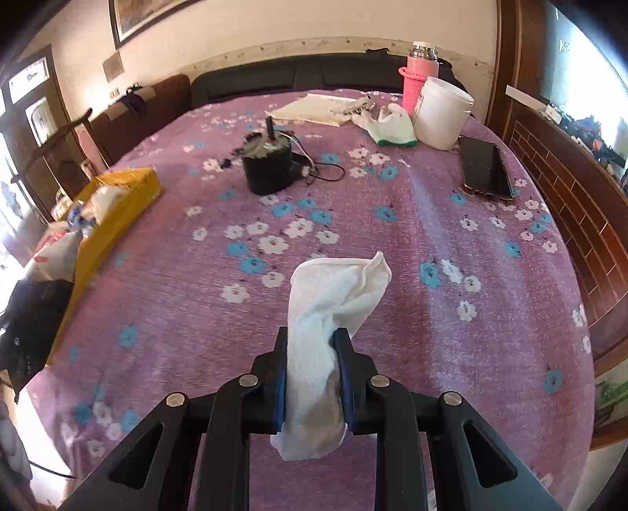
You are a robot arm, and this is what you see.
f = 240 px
Input: Point to the phone.
Output: [484, 167]
Input: Find out if the white tub is farther than 10 cm from the camera
Answer yes or no.
Output: yes
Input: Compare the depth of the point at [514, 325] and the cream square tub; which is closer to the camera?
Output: not visible
Input: For this image, determine the depth of the point at [474, 372]. (in cm) Just the number.
Output: 13.2
